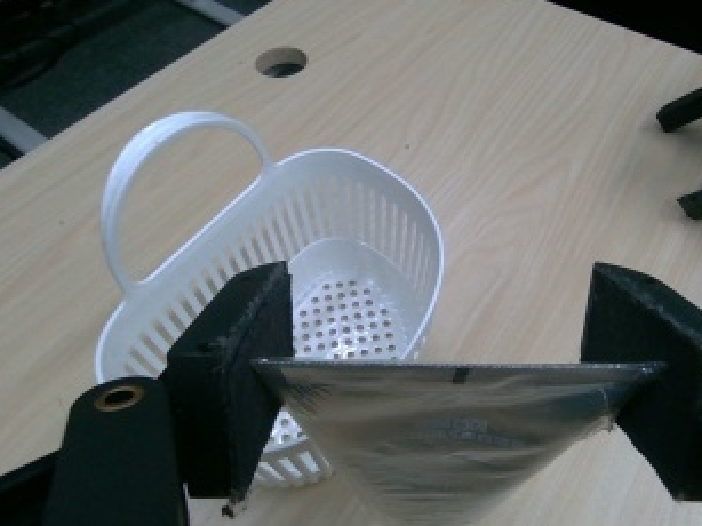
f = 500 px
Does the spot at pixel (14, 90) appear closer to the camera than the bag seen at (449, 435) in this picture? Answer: no
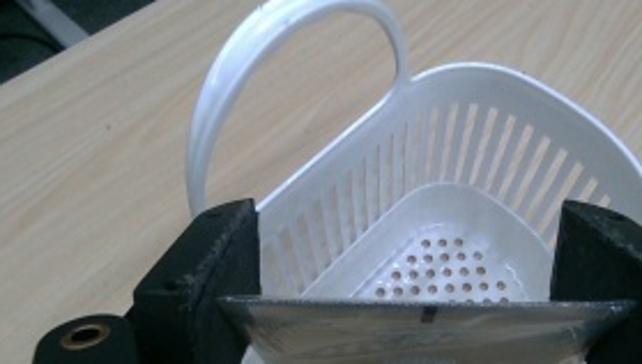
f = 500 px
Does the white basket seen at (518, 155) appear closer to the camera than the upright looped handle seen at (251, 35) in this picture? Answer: no
